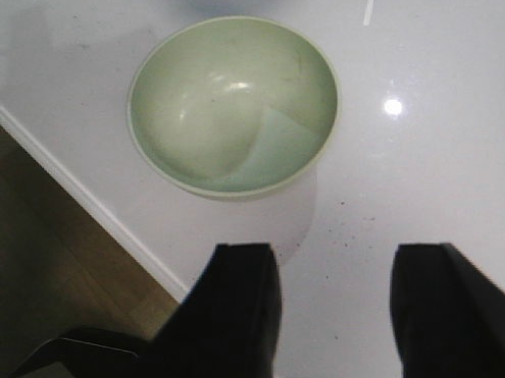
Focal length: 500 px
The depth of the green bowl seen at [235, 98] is fifteen inches.
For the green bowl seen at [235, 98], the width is five inches.
